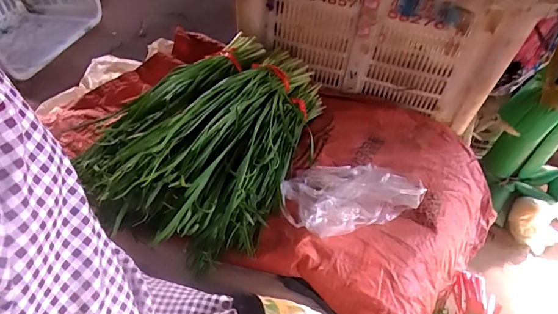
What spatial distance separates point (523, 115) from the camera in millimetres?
1141

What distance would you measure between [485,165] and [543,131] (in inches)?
8.64

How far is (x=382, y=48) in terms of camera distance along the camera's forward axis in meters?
0.787

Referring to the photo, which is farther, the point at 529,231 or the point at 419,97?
the point at 529,231

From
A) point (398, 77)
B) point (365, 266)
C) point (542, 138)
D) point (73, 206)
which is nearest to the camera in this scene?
point (73, 206)

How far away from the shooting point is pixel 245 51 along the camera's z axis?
0.811 meters

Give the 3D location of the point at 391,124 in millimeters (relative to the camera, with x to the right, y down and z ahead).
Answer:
(255, -74, 845)

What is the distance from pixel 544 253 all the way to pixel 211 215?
1.258 metres

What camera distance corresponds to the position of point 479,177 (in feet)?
2.873

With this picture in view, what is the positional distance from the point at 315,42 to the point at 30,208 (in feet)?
2.293

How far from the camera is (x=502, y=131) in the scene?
1.237 metres

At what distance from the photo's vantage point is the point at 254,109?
0.651m

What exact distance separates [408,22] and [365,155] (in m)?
0.279

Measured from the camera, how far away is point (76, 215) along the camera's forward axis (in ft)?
0.785

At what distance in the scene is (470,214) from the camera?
2.562 ft

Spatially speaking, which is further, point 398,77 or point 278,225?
point 398,77

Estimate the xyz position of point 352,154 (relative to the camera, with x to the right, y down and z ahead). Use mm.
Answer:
(151, -6, 765)

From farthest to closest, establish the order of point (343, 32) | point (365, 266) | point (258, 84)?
point (343, 32), point (258, 84), point (365, 266)

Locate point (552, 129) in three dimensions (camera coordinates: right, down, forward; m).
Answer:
(0.809, -0.080, 1.104)

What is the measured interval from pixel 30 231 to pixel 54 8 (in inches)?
73.57

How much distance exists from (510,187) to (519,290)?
12.74 inches

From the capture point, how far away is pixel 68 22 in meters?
1.692

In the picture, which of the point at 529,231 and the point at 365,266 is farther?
the point at 529,231
